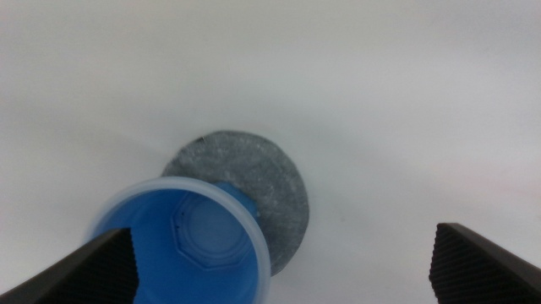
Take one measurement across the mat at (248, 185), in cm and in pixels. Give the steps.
Physical size ≈ 8.2 cm
Opposite edges: (196, 139), (304, 236)
Size in pixels = √((304 − 196)² + (236 − 139)²) = 145 px
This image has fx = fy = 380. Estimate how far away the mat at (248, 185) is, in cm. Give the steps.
Depth = focal length × physical size / size in pixels = 380 × 8.2 / 145 = 21.5 cm
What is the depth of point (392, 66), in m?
0.210
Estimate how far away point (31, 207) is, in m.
0.232
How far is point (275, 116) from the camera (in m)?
0.217
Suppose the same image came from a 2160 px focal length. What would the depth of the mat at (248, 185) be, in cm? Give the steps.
Depth = focal length × physical size / size in pixels = 2160 × 8.2 / 145 = 122.2 cm
